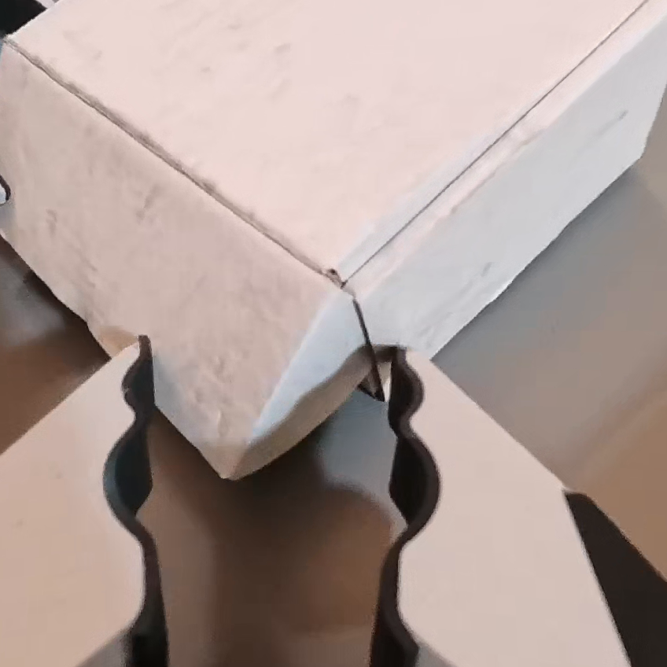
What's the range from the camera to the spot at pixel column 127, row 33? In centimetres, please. Maybe 18.2 cm.
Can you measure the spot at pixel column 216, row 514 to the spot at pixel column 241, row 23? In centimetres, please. Just about 13.2 cm.
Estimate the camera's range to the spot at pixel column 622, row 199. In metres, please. The spot at pixel column 622, row 199 sits about 0.197 m away.
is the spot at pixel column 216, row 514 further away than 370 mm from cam nope
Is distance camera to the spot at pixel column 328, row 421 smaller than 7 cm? nope
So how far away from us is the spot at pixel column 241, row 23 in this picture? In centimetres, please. Roughly 17.7 cm.
